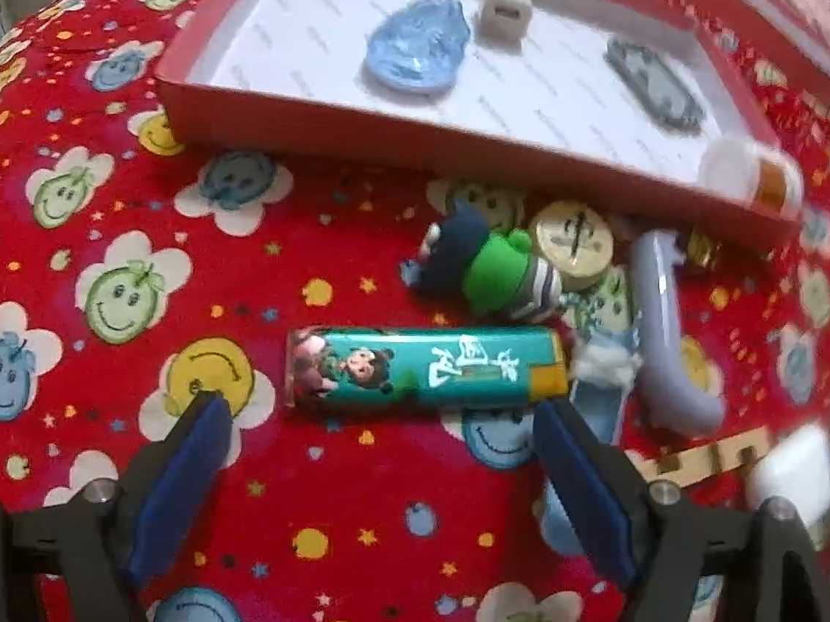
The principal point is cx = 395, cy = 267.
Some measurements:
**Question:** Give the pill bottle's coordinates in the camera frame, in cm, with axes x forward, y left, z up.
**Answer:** (13.5, -15.4, 4.2)

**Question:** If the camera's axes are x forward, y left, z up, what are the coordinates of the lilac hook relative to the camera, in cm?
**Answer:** (12.1, -9.1, -1.8)

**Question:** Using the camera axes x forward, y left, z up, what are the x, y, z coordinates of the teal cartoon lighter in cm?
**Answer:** (11.8, -1.2, -2.4)

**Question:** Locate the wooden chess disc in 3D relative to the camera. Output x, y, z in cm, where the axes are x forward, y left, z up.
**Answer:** (14.0, -6.4, 1.4)

